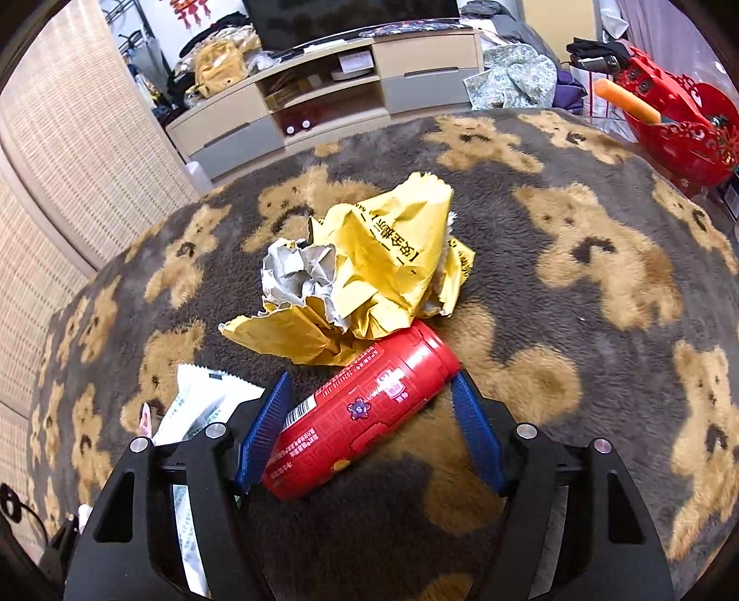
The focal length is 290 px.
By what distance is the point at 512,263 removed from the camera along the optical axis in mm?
141

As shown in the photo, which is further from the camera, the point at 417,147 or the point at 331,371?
the point at 417,147

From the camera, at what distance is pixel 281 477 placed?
9.1 cm

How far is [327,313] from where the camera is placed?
10.1 centimetres

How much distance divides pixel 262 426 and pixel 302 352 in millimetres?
41

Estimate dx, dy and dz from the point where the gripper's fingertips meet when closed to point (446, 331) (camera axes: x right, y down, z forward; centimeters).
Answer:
(3.6, -2.4, 0.1)

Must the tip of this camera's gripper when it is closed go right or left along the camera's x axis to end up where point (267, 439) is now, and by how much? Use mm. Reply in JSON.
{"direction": "left", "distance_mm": 35}

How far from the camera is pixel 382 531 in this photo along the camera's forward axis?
0.087m

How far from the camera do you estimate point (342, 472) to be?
4.16 inches

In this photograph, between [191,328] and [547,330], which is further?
[191,328]

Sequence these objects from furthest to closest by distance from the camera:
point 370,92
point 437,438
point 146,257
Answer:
point 370,92
point 146,257
point 437,438

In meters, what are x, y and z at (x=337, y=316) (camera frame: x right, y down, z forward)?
(-0.011, 0.005, 0.101)

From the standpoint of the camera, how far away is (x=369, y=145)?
0.823 feet

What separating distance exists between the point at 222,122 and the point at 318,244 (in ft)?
4.414

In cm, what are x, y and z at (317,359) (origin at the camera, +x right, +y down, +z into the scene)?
(-2.3, 2.5, 12.5)

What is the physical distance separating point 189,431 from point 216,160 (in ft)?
4.671

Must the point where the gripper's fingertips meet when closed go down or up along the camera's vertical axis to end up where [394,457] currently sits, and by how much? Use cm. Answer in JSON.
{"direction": "down", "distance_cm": 2.7}

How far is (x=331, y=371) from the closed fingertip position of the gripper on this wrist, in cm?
2.0

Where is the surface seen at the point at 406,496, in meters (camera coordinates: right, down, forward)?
(0.015, 0.077, 0.094)

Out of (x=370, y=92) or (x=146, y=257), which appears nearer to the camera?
(x=146, y=257)

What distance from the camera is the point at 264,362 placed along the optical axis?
5.70 inches

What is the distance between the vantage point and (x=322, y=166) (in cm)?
24.7

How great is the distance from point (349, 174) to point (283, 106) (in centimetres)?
116.3

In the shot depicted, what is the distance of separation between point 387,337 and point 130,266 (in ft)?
1.165

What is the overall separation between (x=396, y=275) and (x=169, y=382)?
16.8cm

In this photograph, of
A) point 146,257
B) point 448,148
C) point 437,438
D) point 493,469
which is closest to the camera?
point 493,469

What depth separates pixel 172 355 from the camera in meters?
0.165
